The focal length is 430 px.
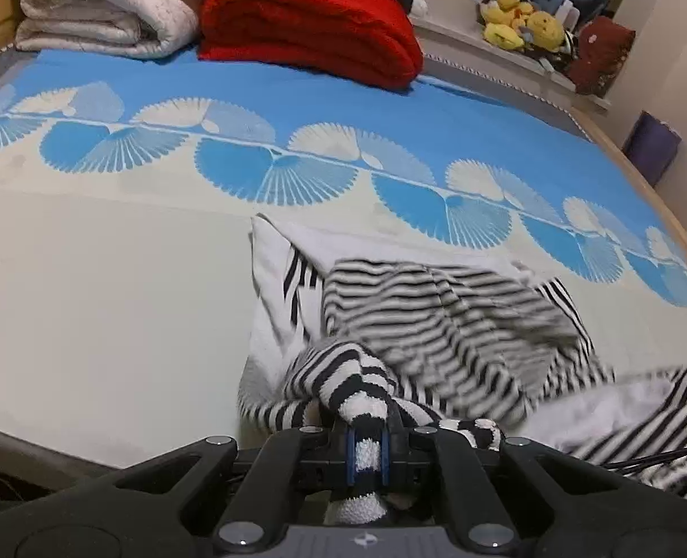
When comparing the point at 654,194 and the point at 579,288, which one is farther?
the point at 654,194

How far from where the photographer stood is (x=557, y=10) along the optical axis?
5.133 ft

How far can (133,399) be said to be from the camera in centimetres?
34.8

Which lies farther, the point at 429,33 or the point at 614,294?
the point at 429,33

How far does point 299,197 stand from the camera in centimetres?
62.5

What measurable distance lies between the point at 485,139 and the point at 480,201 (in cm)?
32.5

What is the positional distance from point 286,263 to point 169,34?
0.733 metres

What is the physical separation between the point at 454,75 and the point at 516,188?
2.292 ft

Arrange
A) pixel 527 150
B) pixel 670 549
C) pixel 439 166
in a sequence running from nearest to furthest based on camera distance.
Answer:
pixel 670 549, pixel 439 166, pixel 527 150

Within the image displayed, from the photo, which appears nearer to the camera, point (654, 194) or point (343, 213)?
point (343, 213)

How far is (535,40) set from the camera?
140.8 cm

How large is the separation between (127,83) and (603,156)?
57.68 inches

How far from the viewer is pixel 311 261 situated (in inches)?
20.75

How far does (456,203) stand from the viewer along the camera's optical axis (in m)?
0.732

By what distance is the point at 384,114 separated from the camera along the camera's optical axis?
925 millimetres

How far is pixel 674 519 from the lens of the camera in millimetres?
47

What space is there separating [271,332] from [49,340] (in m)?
0.244

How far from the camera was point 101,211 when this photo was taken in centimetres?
50.0

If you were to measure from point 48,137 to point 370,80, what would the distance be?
779 mm

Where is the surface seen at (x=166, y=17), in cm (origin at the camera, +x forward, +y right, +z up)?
(80.4, -42.5, 62.4)

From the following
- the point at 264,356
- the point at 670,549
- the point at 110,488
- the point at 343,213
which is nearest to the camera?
the point at 670,549

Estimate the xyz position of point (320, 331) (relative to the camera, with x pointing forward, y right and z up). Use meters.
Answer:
(0.448, -0.025, -0.055)

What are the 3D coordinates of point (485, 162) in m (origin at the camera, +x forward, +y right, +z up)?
(0.894, 0.315, 0.267)
